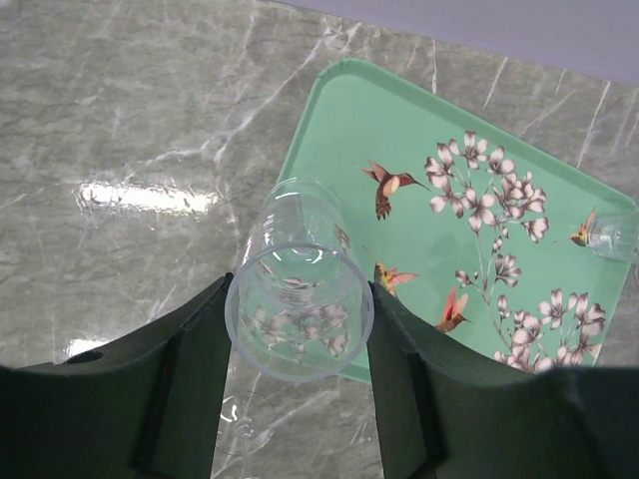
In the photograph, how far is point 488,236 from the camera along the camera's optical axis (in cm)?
44.7

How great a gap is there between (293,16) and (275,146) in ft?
0.422

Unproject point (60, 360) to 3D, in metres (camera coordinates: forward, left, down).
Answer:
(0.359, 0.240, 0.110)

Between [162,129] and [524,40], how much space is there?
40.5 cm

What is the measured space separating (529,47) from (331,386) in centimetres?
44.1

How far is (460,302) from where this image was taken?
0.446 metres

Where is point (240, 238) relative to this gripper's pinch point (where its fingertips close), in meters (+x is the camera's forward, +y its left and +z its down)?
(0.239, 0.072, -0.022)

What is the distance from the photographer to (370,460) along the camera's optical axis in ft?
1.451

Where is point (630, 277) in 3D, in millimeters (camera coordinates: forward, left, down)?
(510, -412, 47)

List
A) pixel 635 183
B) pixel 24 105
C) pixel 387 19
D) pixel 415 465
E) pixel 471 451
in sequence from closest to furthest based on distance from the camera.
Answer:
pixel 471 451 < pixel 415 465 < pixel 24 105 < pixel 387 19 < pixel 635 183

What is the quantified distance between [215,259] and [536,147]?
1.280 feet

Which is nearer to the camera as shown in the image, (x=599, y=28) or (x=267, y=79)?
(x=267, y=79)

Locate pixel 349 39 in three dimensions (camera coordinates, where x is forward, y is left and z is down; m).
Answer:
(0.397, -0.032, -0.207)

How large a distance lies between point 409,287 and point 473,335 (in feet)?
0.338

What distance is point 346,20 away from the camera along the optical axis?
395mm

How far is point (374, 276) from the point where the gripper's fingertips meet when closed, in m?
0.279

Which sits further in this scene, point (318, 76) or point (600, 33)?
point (600, 33)

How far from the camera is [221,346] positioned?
12.6 cm

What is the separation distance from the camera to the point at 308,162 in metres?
0.394

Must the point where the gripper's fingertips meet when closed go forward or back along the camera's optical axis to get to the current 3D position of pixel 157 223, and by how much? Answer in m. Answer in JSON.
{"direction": "forward", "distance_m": 0.220}

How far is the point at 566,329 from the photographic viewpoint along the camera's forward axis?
0.486m

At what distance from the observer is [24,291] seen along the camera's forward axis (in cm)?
34.8

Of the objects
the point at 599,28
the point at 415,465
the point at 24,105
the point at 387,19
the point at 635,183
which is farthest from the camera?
the point at 635,183

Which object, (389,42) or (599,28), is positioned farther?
(599,28)

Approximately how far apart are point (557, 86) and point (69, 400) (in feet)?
1.828

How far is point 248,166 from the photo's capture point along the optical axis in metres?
0.384

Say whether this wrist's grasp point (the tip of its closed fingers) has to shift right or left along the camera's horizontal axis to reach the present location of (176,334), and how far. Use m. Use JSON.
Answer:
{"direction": "left", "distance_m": 0.027}
